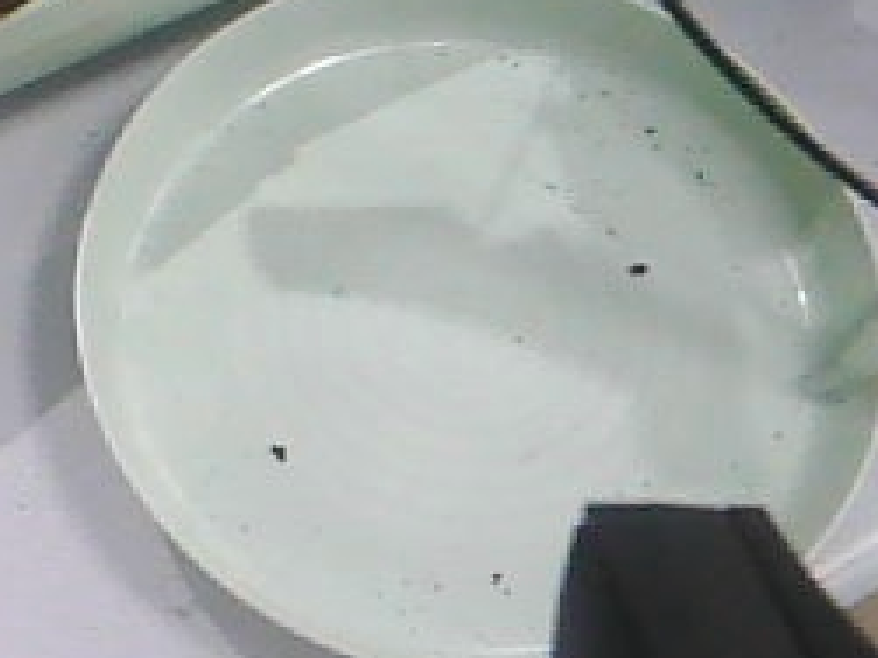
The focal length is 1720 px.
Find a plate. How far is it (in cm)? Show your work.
Location: (445, 257)
Opposite edges: (127, 477), (797, 151)
Apparent span = sqrt((797 - 127)^2 + (477 - 151)^2) = 745 px
Real span ≈ 18.5 cm
Distance = focal length * real span / apparent span = 1720 * 18.5 / 745 = 42.7 cm
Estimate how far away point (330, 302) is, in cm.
42.0
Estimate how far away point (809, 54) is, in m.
0.46
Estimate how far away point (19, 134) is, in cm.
44.5
